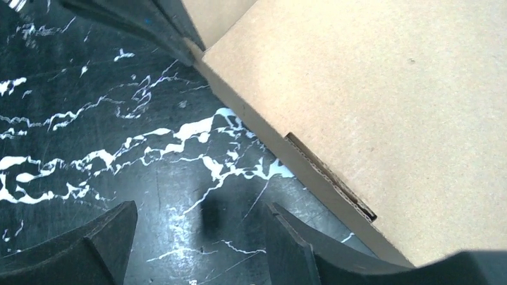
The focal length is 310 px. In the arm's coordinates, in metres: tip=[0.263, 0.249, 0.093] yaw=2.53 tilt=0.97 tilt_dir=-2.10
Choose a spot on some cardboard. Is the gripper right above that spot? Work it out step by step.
Cardboard: at (365, 84)
Where the gripper would land: (215, 205)
Gap right in the picture ≈ 0.085 m
Gap up in the picture ≈ 0.061 m
Picture right, in the arm's axes = (cos(yaw), sin(yaw)) = (cos(2.53), sin(2.53)) = (-0.819, 0.574)
Picture up, in the arm's axes = (-sin(yaw), cos(yaw)) = (-0.574, -0.819)
Move = gap right · picture right + gap up · picture up = 0.085 · (-0.819, 0.574) + 0.061 · (-0.574, -0.819) = (-0.105, -0.001) m
New position = tip + move = (0.263, 0.249) + (-0.105, -0.001) = (0.158, 0.248) m
Length of the move = √((-0.105)² + (-0.001)²) = 0.105 m
Lined up (within 0.02 m)? 0.105 ≥ 0.02, so no
